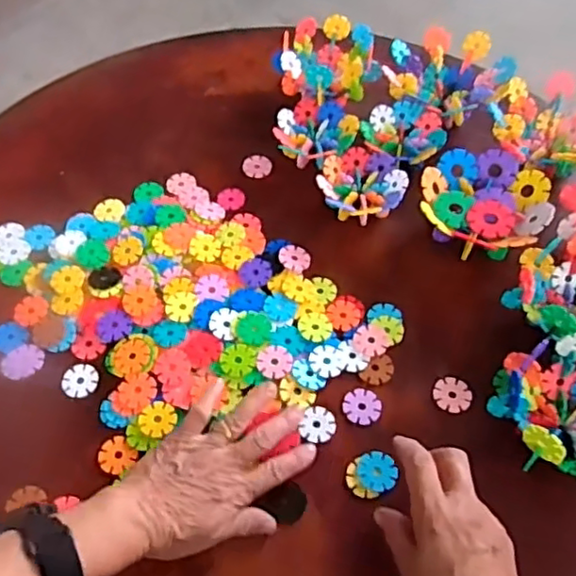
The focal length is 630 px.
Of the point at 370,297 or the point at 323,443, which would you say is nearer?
the point at 323,443

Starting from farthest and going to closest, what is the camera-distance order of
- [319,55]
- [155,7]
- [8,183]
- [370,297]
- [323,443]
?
[155,7]
[319,55]
[8,183]
[370,297]
[323,443]

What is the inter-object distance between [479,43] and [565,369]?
1.308 ft

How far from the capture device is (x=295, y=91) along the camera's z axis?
72.8 centimetres

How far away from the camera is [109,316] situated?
583 mm

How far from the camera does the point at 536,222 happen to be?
0.60 meters

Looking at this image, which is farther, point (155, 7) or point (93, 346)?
point (155, 7)

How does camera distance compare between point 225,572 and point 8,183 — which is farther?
point 8,183

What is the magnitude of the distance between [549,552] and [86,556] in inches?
12.96

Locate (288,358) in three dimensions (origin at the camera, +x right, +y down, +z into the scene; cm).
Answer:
(0.0, 6.2, 55.8)

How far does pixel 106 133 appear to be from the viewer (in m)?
0.73

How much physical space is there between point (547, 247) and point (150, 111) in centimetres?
46.7

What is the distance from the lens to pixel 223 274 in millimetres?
609

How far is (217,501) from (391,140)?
1.390 ft

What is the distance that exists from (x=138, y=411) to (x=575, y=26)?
1.64 m

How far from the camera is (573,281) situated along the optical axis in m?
0.58

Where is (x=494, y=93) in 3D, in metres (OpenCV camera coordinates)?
(0.221, -0.208, 0.682)

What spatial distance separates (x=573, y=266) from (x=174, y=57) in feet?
1.75

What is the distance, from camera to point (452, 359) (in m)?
0.57

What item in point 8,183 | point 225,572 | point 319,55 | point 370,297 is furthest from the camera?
point 319,55

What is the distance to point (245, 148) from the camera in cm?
71.6

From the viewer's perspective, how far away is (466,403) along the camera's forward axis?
0.54m

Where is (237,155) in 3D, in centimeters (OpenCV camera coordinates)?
(-5.8, -15.1, 71.3)
